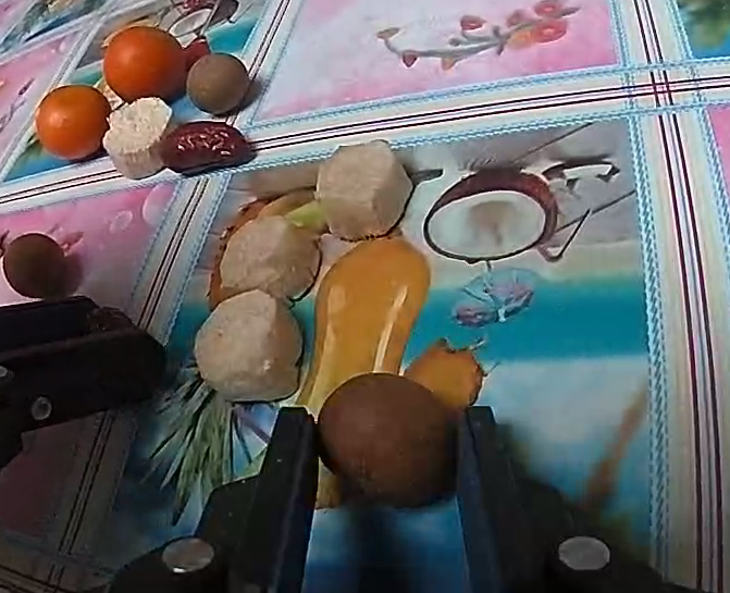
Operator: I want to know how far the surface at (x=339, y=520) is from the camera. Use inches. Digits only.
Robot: 5.1
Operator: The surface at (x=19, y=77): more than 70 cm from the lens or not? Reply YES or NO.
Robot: NO
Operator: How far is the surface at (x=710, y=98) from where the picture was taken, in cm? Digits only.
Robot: 15.6
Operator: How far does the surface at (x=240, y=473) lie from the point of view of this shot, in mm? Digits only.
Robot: 145
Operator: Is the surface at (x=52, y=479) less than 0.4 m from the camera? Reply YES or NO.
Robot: YES
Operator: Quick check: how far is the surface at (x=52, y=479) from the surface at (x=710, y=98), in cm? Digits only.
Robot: 20.5
